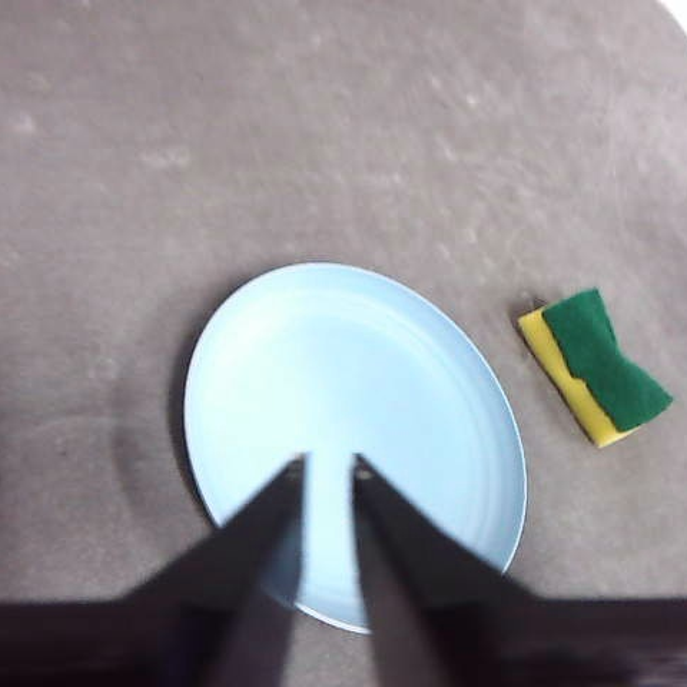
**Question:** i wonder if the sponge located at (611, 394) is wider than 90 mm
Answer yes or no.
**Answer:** no

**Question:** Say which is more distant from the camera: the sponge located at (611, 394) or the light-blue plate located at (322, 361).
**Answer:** It's the sponge.

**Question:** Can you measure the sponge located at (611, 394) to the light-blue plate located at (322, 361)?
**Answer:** My estimate is 20.0 cm.

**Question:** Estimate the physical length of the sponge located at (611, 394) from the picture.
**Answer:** Roughly 9.8 cm.

